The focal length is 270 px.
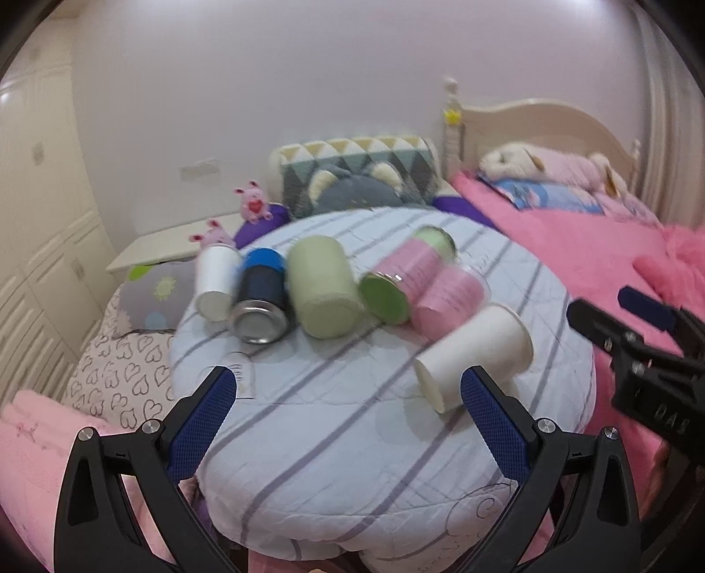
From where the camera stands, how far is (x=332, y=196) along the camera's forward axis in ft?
3.161

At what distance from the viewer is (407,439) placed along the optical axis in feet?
0.611

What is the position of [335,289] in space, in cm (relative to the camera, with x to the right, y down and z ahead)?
(-1.1, -0.1, 25.7)

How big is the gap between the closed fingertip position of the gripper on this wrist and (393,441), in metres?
0.107

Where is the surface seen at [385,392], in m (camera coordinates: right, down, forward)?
(0.034, 0.089, 0.224)

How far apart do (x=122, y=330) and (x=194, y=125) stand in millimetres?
1037

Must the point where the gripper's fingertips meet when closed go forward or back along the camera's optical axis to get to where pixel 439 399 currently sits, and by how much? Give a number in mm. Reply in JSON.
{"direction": "forward", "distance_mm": 52}

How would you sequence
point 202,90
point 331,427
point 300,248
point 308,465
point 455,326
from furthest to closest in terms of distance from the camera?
1. point 202,90
2. point 300,248
3. point 455,326
4. point 331,427
5. point 308,465

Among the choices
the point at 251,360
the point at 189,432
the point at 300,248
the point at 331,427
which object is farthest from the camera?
the point at 300,248

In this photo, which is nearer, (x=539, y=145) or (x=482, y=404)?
(x=482, y=404)

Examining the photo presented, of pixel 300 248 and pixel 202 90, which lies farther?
pixel 202 90

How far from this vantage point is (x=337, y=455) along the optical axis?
181 mm

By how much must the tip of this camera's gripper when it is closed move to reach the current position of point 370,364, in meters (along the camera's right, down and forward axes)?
(0.023, 0.036, 0.120)

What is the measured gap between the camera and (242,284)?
27.6 centimetres

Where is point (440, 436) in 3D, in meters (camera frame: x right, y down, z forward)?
(0.075, 0.116, 0.184)

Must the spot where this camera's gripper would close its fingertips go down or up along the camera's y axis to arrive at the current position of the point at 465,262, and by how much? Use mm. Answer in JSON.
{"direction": "up", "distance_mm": 77}

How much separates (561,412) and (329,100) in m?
1.304

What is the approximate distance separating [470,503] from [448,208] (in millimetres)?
942

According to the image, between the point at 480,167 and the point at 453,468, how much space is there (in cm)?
127.2

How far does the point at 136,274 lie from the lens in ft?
3.261

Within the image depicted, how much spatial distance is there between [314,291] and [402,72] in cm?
120.8

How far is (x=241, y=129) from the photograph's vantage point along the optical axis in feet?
3.492

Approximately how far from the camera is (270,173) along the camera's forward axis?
1073 millimetres

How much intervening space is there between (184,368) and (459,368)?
27.6 cm

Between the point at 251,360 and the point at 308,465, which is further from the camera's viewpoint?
the point at 251,360

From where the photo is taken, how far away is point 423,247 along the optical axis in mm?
299

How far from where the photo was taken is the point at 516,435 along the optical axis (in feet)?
0.202
